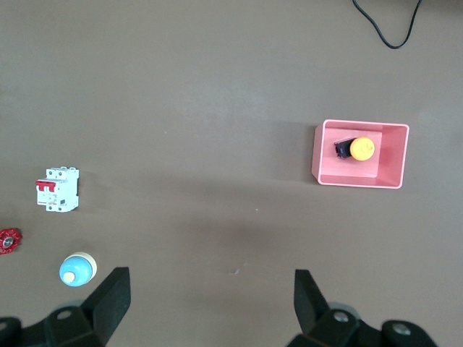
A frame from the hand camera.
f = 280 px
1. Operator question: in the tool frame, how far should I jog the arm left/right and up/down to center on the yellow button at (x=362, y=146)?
right by 22.4 cm / up by 7.2 cm
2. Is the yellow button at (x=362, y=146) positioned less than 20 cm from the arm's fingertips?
no
